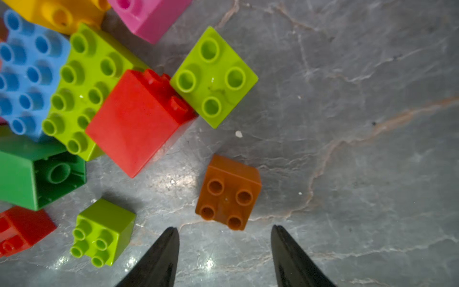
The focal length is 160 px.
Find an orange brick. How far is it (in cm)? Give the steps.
Location: (232, 184)
Edges: (202, 184), (255, 202)
Apparent size = sqrt((255 - 202)^2 + (202 - 184)^2) = 56 px
Actual size ≈ 3.0 cm
Distance = focal length * actual size / apparent size = 160 * 3.0 / 56 = 8.6 cm
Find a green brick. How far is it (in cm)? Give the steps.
Location: (214, 79)
Edges: (189, 54), (238, 103)
Apparent size = sqrt((238 - 189)^2 + (103 - 54)^2) = 69 px
Actual size ≈ 3.1 cm
Distance = focal length * actual size / apparent size = 160 * 3.1 / 69 = 7.2 cm
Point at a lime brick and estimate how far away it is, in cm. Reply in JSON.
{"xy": [102, 231], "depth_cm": 11.2}
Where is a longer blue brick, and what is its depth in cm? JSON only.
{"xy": [35, 49], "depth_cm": 8.2}
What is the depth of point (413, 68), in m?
0.083
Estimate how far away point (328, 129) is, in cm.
9.5
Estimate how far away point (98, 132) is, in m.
0.080
